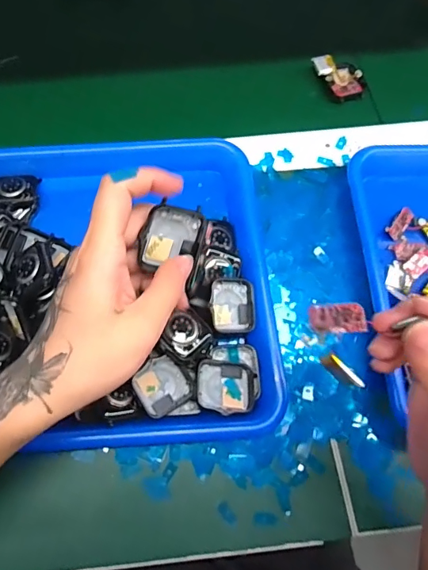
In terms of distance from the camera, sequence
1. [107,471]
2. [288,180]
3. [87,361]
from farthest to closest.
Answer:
[288,180]
[107,471]
[87,361]

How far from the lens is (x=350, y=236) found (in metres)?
0.421

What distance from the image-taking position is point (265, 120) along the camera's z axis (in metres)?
0.519

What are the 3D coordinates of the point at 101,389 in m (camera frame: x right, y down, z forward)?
(-0.062, 0.056, 0.235)

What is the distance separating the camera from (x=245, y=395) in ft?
1.137

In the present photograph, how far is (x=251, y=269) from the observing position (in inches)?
14.52

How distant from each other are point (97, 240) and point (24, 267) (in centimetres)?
13.1

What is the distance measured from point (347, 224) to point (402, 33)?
107.0 cm

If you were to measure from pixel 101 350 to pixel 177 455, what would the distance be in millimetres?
151

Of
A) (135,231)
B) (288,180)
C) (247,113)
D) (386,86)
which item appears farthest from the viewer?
(386,86)

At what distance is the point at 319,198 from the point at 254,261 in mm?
105

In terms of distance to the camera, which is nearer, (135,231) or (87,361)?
(87,361)

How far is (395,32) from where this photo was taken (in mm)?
1224

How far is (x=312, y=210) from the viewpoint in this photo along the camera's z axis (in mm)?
422

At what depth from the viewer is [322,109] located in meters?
0.489

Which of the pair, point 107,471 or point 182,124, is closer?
point 107,471

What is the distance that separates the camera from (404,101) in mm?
1356

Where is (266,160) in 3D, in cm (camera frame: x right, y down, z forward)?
(4.7, -12.1, 42.9)

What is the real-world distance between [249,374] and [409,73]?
1272mm

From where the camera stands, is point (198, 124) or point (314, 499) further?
point (198, 124)

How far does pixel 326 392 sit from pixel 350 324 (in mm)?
139

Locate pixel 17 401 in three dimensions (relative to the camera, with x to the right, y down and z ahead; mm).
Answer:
(-103, 61, 221)

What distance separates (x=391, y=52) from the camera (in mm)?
1265
